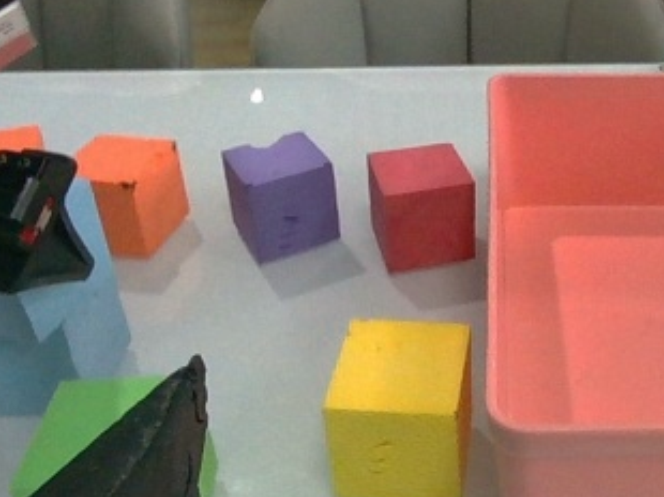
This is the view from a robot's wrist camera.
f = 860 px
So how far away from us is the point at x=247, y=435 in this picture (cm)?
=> 46.5cm
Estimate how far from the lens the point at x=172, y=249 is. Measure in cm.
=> 62.2cm
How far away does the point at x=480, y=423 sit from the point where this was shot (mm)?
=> 448mm
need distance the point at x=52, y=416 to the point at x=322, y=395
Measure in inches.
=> 5.8in
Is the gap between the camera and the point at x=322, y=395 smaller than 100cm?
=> yes
